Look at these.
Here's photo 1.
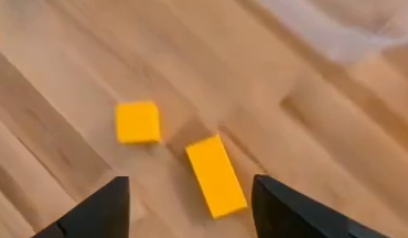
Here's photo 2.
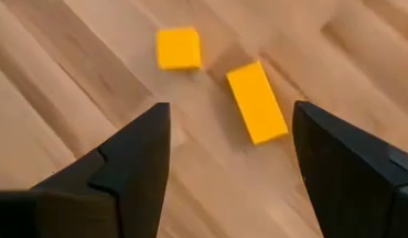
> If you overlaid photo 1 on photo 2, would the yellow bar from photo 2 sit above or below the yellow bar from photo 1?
above
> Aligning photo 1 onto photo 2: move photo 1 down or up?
up
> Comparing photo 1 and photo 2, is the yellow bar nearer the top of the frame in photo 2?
yes
